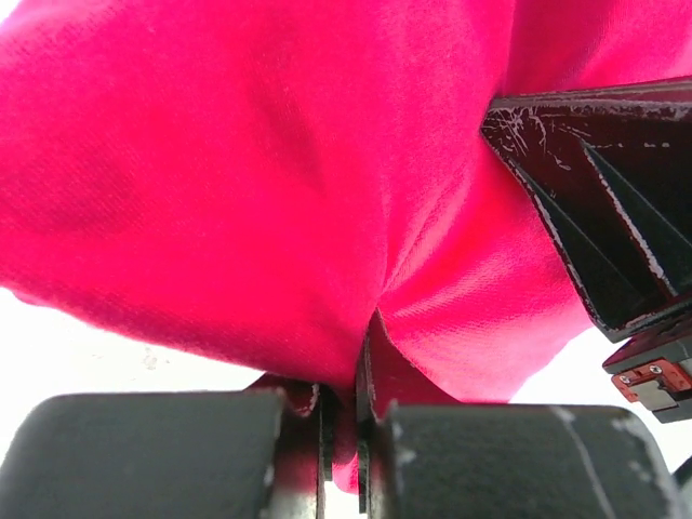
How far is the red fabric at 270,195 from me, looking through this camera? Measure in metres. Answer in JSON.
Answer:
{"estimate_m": 0.102}
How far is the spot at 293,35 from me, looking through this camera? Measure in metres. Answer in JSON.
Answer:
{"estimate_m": 0.101}
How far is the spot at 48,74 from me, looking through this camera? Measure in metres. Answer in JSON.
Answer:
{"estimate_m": 0.082}
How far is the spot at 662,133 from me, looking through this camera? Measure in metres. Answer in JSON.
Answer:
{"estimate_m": 0.096}
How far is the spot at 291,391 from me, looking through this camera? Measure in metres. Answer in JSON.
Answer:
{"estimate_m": 0.076}
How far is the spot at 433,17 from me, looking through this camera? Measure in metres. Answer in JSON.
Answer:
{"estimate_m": 0.116}
